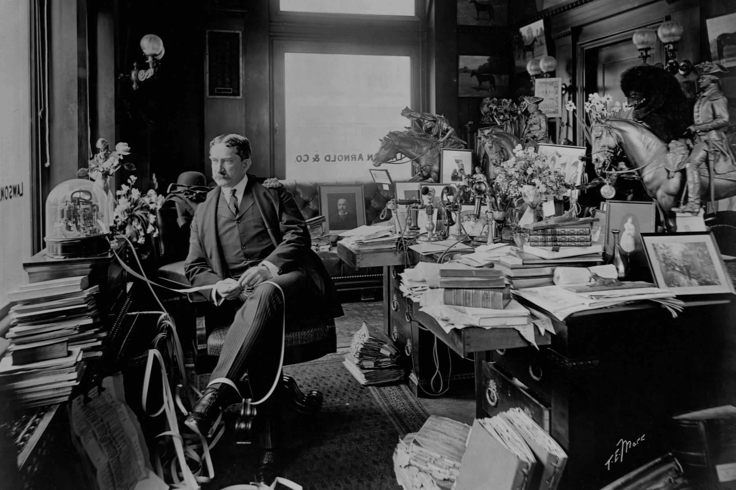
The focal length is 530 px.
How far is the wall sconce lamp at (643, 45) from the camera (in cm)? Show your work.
Edges: (645, 27), (645, 63)
Actual size ≈ 37.2 cm
Size in pixels = 63 - 27 = 36 px
Depth = focal length · actual size / size in pixels = 530 · 37.2 / 36 = 547.7 cm
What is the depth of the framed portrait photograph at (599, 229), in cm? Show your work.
Edges: (599, 209), (598, 244)
Actual size ≈ 15.3 cm
Size in pixels = √((599 - 598)² + (244 - 209)²) = 35 px
Depth = focal length · actual size / size in pixels = 530 · 15.3 / 35 = 231.7 cm
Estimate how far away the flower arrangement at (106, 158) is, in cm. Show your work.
Edges: (79, 169), (135, 169)
Actual size ≈ 31.0 cm
Size in pixels = 135 - 79 = 56 px
Depth = focal length · actual size / size in pixels = 530 · 31.0 / 56 = 293.4 cm
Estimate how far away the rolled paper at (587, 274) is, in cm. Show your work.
Edges: (553, 276), (618, 273)
Actual size ≈ 24.0 cm
Size in pixels = √((618 - 553)² + (276 - 273)²) = 65 px
Depth = focal length · actual size / size in pixels = 530 · 24.0 / 65 = 195.7 cm
